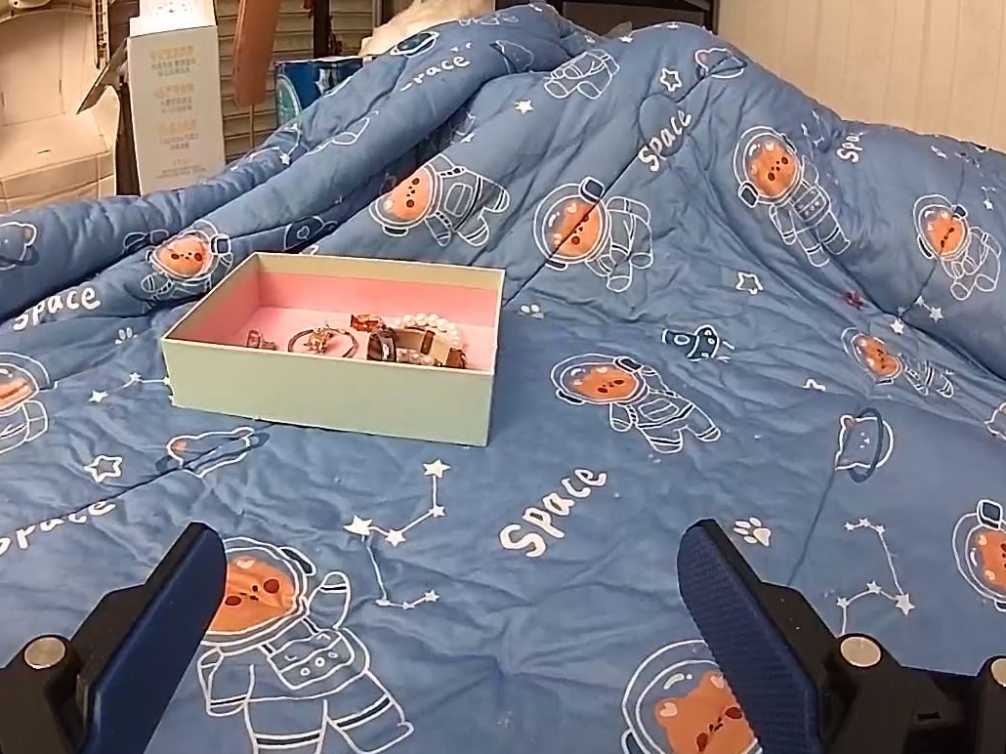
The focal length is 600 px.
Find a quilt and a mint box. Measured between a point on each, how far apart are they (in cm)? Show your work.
Quilt: at (743, 468), depth ≈ 31.7 cm
Mint box: at (344, 399), depth ≈ 33.6 cm
Difference across the image ≈ 23.5 cm
Depth difference = 33.6 − 31.7 = 1.9 cm
Distance = √(difference across the image² + depth difference²) = √(23.5² + 1.9²) = 23.6 cm
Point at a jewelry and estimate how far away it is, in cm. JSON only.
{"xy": [387, 341], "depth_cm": 36.9}
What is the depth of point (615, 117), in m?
0.479
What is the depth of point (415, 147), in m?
0.563
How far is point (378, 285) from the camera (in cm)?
46.2
